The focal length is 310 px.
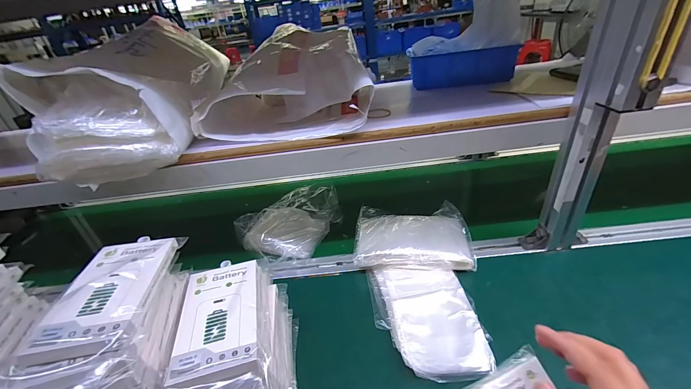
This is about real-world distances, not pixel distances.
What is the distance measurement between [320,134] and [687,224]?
25.95 inches

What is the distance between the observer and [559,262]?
0.495m

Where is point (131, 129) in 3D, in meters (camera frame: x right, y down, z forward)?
(-0.277, -0.084, 0.395)

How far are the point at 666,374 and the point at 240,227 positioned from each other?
617 millimetres

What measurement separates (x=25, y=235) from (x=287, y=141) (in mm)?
828

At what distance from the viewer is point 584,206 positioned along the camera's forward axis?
18.39 inches

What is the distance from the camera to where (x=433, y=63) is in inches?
23.17

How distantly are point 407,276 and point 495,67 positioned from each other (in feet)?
1.349

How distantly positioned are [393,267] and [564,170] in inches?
11.53

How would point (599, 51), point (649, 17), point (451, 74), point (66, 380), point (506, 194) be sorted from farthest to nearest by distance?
point (506, 194)
point (451, 74)
point (599, 51)
point (649, 17)
point (66, 380)

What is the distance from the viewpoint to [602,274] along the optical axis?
0.460 m

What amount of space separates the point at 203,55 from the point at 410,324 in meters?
0.595

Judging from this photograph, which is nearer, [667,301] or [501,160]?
[667,301]

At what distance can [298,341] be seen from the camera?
423mm

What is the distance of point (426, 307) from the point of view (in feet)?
1.429

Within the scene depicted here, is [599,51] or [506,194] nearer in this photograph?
[599,51]

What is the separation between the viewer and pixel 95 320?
10.05 inches

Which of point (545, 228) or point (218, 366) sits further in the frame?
point (545, 228)

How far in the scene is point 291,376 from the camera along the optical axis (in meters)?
0.349

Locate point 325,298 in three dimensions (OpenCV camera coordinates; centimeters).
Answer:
(-3.2, 16.5, 48.8)

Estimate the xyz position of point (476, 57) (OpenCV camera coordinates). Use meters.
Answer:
(0.240, -0.251, 0.560)

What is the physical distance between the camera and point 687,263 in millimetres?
457

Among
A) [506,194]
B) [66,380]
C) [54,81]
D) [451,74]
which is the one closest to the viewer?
[66,380]
